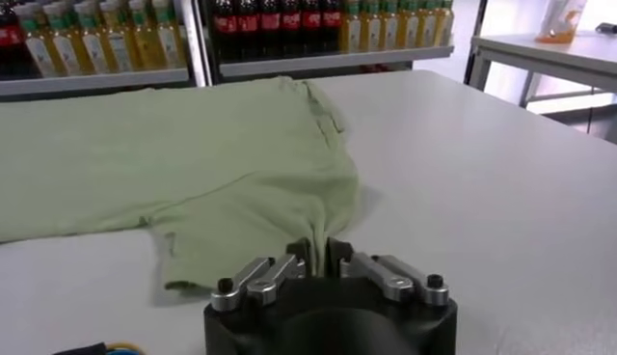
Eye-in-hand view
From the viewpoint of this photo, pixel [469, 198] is 292 millimetres away.
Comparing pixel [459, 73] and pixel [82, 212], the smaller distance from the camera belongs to pixel [82, 212].
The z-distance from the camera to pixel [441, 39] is 1208 millimetres.
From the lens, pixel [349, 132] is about 405 millimetres away.
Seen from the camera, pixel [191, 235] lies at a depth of 241 millimetres.
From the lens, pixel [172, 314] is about 192 millimetres away.
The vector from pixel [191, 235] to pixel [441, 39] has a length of 1269 millimetres.
